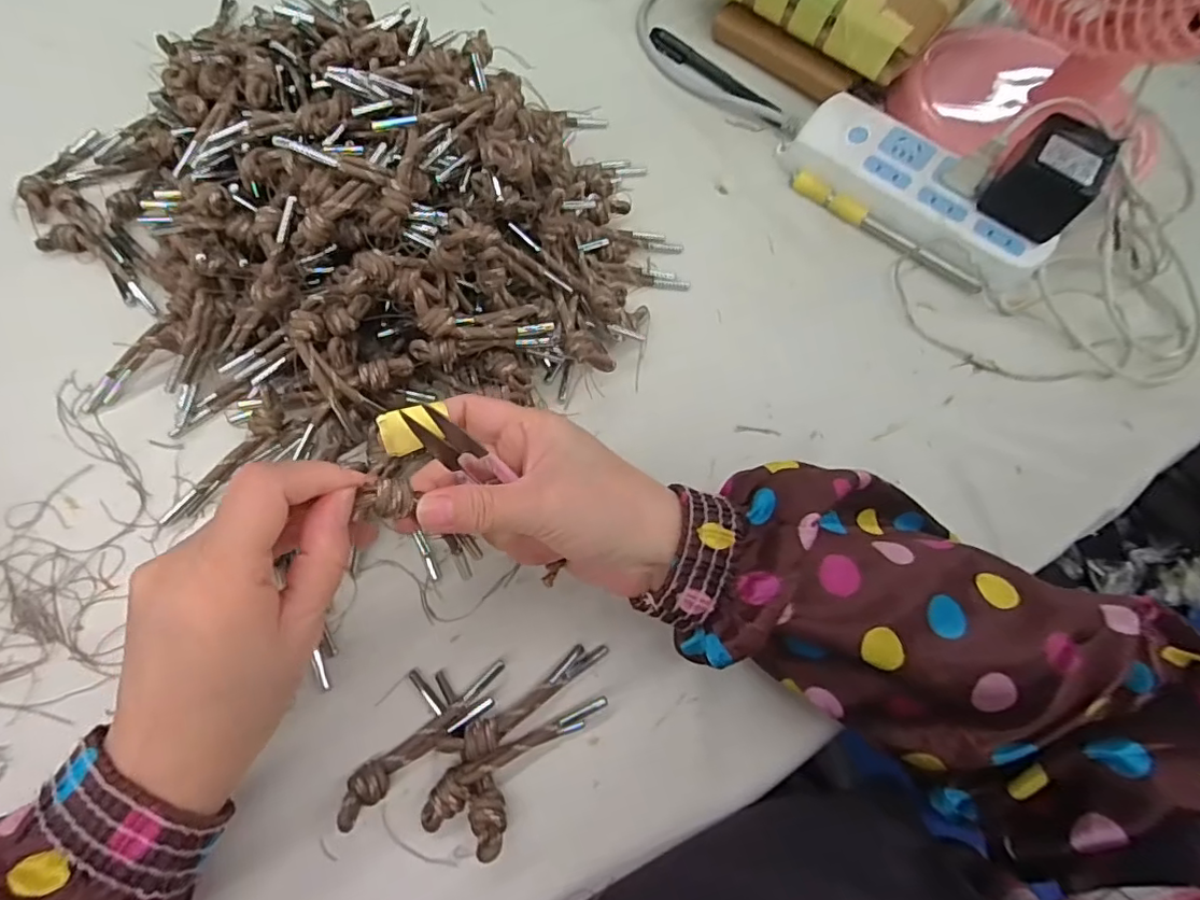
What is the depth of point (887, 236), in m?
0.429
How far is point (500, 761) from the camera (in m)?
0.274
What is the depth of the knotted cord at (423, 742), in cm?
28.0
